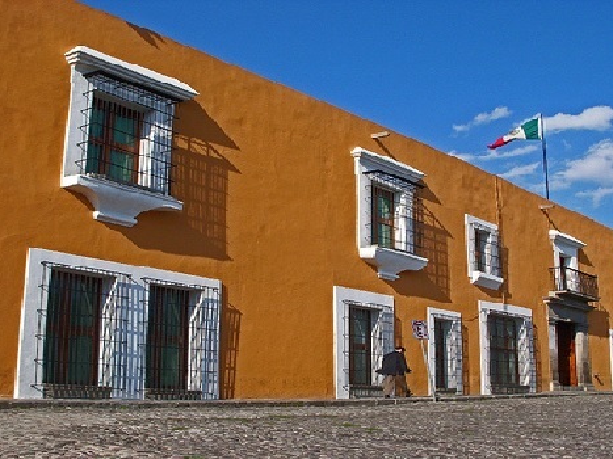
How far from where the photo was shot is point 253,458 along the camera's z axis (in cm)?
591

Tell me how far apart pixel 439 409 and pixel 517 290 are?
304 inches

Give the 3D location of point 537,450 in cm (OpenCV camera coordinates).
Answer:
(184, 176, 686)

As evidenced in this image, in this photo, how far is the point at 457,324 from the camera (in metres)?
16.9

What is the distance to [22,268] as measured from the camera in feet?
32.8

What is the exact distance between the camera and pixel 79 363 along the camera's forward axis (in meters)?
10.4

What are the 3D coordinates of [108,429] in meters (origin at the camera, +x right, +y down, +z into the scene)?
(-1.59, 1.60, 7.03)

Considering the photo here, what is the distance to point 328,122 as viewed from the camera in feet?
48.4

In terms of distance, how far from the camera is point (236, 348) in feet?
40.3

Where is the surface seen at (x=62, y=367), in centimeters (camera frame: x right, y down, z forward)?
(-284, 161, 1023)

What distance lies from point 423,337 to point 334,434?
7.21 meters

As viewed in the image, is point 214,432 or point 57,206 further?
point 57,206

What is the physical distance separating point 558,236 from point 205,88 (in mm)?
11441

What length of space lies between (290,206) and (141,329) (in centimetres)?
354

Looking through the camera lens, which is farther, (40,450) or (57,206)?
(57,206)

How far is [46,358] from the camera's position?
10.1 m

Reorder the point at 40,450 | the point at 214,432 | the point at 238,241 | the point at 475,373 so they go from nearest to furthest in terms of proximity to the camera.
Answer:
the point at 40,450, the point at 214,432, the point at 238,241, the point at 475,373

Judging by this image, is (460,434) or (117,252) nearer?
(460,434)

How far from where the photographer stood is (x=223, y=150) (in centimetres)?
1257

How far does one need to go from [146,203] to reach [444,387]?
25.5 feet

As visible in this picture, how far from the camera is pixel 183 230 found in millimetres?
11777

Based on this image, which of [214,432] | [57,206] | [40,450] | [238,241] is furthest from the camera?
[238,241]

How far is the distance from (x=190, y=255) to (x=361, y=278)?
3.89m
